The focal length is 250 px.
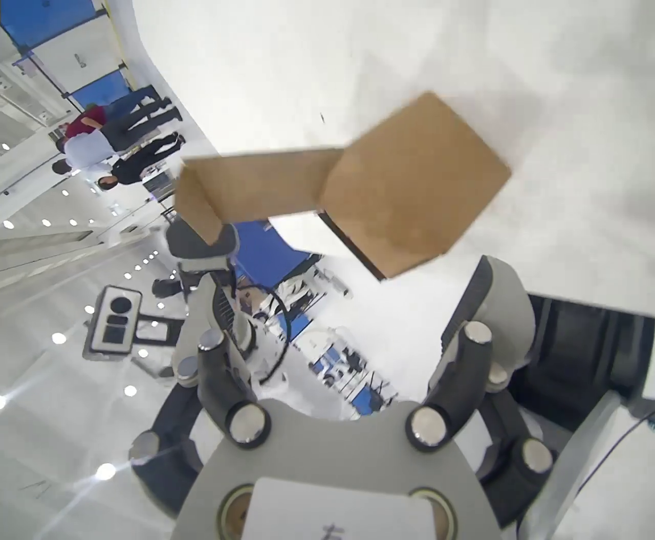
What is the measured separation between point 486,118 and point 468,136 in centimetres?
1.3

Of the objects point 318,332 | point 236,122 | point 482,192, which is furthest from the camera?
point 318,332

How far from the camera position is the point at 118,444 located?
3.172 meters

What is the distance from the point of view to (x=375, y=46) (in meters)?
0.160

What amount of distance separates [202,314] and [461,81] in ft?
0.602

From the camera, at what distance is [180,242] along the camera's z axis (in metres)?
0.217

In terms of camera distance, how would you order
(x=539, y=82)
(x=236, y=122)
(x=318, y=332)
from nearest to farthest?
(x=539, y=82) < (x=236, y=122) < (x=318, y=332)

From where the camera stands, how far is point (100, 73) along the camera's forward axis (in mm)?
3569

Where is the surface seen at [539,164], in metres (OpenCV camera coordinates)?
(0.117, -0.056, 0.138)

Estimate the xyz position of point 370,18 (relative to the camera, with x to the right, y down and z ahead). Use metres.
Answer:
(0.022, -0.157, 0.149)

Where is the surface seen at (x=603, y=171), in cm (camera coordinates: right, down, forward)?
(13.6, -4.6, 11.8)

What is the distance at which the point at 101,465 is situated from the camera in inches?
111.04

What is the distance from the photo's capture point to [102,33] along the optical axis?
317.0 centimetres

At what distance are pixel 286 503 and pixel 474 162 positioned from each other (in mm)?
177

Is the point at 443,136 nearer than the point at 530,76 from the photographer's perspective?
No

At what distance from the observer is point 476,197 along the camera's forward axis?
14.6cm

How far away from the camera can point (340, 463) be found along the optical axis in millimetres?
51

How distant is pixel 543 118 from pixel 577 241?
0.264 ft

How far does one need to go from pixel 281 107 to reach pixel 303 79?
64 mm

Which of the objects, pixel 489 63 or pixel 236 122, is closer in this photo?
pixel 489 63

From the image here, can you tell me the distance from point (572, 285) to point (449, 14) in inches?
7.50

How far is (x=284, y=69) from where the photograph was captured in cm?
23.8
